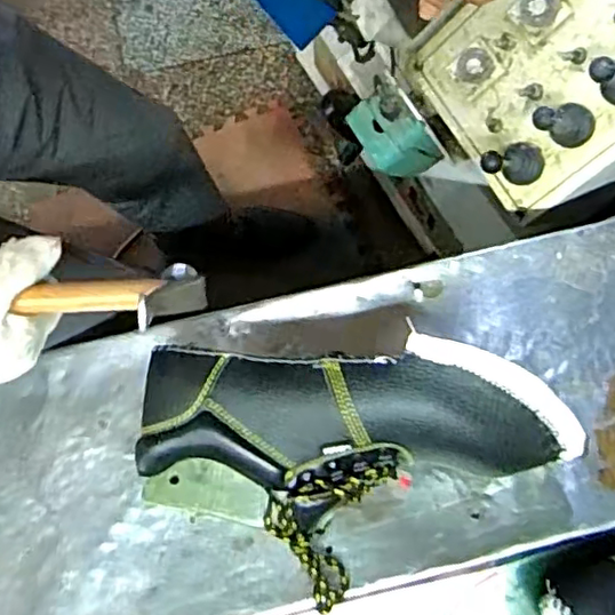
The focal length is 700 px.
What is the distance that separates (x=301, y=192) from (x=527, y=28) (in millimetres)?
728

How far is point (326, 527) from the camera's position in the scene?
522 mm

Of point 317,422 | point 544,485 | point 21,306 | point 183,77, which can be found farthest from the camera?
point 183,77

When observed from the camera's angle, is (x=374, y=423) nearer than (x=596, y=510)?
Yes

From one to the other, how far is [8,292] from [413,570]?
0.332m

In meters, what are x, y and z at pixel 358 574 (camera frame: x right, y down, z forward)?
(0.036, 0.187, 0.513)

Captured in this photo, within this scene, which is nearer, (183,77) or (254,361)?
(254,361)

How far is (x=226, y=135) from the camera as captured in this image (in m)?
1.390

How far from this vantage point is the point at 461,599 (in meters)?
0.565

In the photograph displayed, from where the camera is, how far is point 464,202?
1046 millimetres

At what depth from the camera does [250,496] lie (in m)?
0.487

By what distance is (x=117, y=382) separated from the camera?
0.567m

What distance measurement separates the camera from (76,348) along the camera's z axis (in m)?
0.574

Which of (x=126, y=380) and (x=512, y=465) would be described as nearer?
(x=512, y=465)

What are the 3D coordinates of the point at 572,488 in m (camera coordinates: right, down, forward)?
(0.194, 0.132, 0.522)

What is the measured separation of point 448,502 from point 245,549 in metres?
0.153

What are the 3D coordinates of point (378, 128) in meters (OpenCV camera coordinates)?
(0.076, -0.191, 0.734)

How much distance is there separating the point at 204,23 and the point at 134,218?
0.686 m

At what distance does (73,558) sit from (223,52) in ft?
3.824

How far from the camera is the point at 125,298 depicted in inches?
17.39

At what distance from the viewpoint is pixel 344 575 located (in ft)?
1.675

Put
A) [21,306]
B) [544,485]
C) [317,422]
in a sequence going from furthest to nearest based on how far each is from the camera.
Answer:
[544,485]
[317,422]
[21,306]

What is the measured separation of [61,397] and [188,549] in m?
0.155
